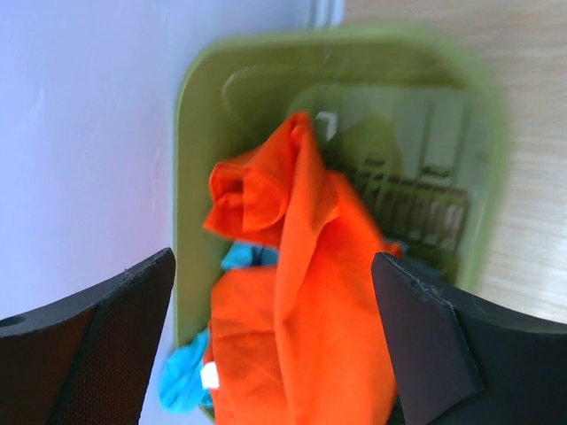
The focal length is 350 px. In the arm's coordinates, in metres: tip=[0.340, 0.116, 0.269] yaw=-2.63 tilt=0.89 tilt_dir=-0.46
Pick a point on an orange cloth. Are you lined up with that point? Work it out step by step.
Orange cloth: at (298, 350)
Spot straight below the gripper: (415, 198)
Error right in the image ≈ -0.060 m
Error up in the image ≈ -0.123 m
Image right, in the arm's axes = (cos(yaw), sin(yaw)) = (cos(-2.63), sin(-2.63)) = (-0.872, -0.490)
Image up, in the arm's axes = (-sin(yaw), cos(yaw)) = (0.490, -0.872)
Move = error right * image right + error up * image up = -0.060 * (-0.872, -0.490) + (-0.123) * (0.490, -0.872) = (-0.008, 0.137) m
Target = tip + move = (0.340, 0.116) + (-0.008, 0.137) = (0.332, 0.253) m
Distance to move = sqrt((-0.008)^2 + 0.137^2) = 0.137 m
Lined up (within 0.02 m)? 0.137 >= 0.02, so no
